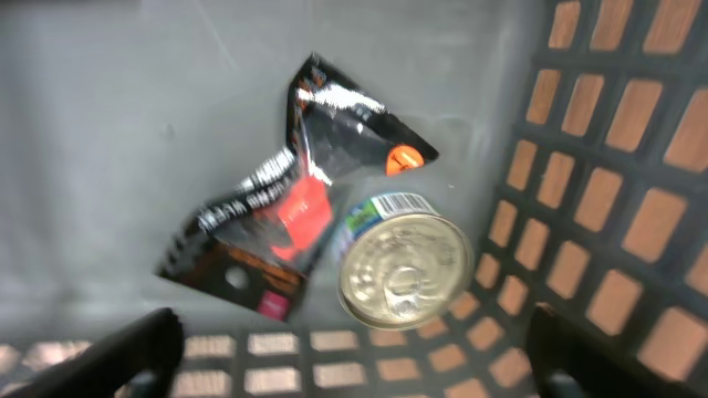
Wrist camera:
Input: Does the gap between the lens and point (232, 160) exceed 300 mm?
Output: nope
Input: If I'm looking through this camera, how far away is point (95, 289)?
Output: 196 mm
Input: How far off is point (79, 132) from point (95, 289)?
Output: 88 mm
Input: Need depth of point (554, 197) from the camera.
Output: 168 mm
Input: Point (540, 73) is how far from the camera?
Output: 175 mm
